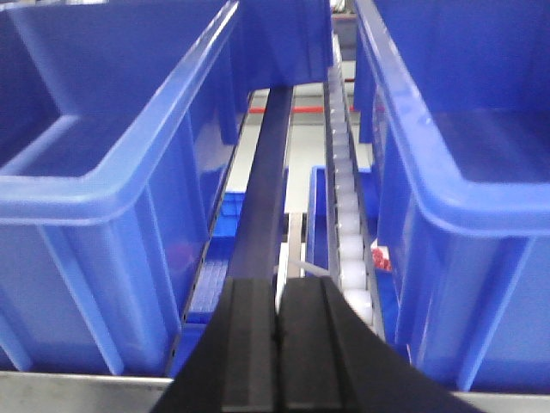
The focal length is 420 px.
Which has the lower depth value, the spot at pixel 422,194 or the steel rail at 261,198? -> the spot at pixel 422,194
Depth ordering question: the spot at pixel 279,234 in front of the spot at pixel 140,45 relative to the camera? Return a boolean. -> true
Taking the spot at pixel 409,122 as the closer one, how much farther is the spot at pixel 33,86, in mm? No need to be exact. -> 399 millimetres
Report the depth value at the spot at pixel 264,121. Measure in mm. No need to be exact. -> 592 millimetres
